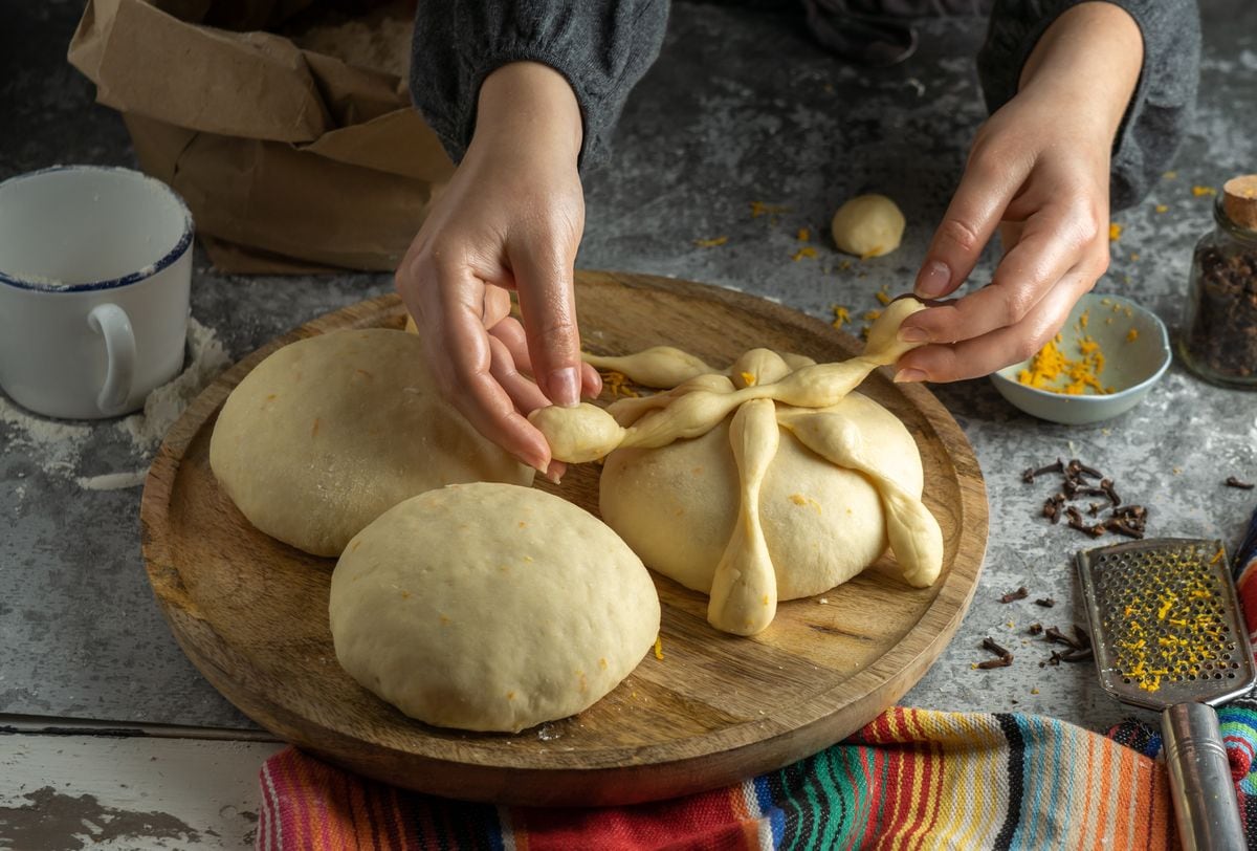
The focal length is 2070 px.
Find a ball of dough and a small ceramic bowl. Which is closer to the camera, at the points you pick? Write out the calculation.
Ball of dough: pixel (491, 607), depth: about 78.6 cm
Small ceramic bowl: pixel (1118, 365), depth: about 104.7 cm
Depths: 78.6 < 104.7
Closer: ball of dough
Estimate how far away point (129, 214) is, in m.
1.022
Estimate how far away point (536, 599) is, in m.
0.790
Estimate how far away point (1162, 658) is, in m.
0.862
